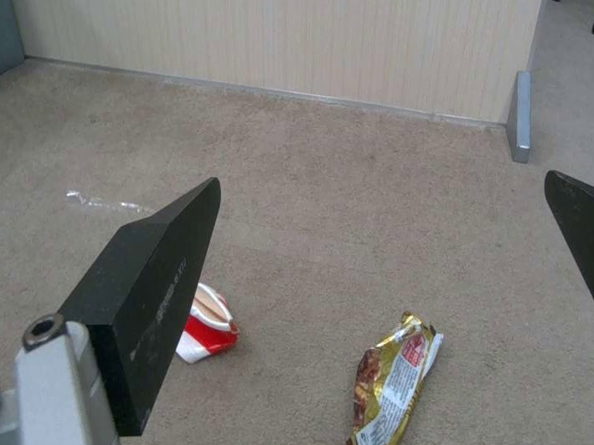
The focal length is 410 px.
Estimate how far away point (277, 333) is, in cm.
53.3
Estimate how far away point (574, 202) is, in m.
0.115
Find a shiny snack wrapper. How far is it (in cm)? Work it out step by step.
Position in the image: (394, 383)
Opposite edges: (355, 372), (418, 399)
Apparent size = sqrt((418 - 355)^2 + (399 - 372)^2) = 69 px
Physical size ≈ 7.6 cm
Distance = focal length * physical size / apparent size = 410 * 7.6 / 69 = 45.2 cm
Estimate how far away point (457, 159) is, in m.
0.885
